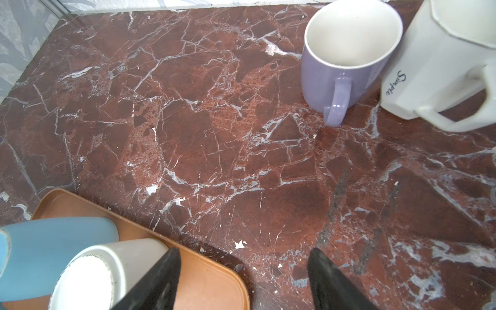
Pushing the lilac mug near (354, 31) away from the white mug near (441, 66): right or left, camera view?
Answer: Left
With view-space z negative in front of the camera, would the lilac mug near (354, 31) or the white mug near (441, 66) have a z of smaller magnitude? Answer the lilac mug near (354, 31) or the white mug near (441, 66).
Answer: The white mug
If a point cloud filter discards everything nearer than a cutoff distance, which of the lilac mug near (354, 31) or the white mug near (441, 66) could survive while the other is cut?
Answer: The lilac mug
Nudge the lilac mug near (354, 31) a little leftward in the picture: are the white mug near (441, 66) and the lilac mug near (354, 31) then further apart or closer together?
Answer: Further apart
